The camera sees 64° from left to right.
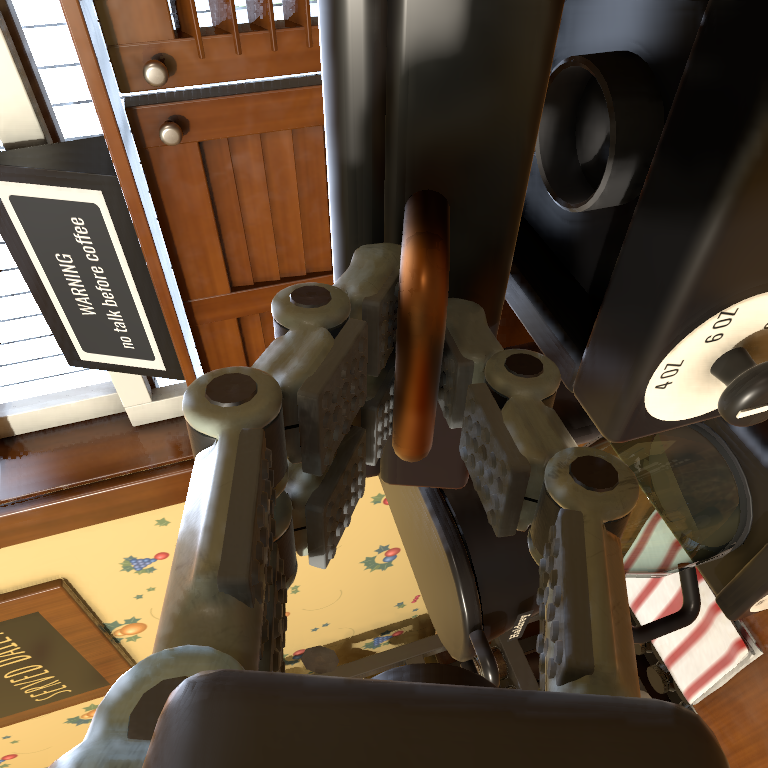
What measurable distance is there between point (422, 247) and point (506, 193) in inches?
1.05

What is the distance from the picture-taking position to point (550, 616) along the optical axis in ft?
0.29

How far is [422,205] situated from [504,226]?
0.069ft

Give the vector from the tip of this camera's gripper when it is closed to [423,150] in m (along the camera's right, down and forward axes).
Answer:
(0.000, -0.039, -0.019)

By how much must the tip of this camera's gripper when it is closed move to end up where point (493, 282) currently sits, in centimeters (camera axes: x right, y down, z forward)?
(1.9, -1.6, 0.5)

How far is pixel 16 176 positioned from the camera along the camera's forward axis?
50.6 cm

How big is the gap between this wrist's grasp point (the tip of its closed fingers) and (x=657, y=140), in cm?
12.2

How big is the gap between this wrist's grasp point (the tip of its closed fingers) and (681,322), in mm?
92

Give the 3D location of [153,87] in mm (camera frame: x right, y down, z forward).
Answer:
(-178, -229, 478)

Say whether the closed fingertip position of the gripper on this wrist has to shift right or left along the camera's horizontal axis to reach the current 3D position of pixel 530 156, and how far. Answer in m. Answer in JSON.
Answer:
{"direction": "right", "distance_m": 0.023}

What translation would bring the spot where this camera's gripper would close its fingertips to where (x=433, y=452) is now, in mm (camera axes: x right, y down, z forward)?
(9, 31, 57)

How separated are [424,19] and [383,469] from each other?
140mm

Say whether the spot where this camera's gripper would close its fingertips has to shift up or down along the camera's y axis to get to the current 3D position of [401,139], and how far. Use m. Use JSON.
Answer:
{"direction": "up", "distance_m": 0.041}

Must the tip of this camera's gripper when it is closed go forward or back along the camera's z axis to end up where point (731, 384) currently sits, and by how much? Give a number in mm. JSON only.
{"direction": "forward", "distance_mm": 50}

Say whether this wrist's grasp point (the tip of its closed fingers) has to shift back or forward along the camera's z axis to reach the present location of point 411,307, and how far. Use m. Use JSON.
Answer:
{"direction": "back", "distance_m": 0.026}

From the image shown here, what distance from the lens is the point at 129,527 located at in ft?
2.82

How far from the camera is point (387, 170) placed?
13.2cm

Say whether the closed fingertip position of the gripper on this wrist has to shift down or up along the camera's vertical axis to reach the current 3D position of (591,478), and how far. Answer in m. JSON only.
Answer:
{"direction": "down", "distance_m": 0.024}

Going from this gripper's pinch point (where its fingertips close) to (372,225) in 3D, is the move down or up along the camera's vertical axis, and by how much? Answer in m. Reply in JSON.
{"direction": "up", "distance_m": 0.028}

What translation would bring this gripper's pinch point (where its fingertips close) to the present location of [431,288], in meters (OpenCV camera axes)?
(0.001, -0.009, -0.027)
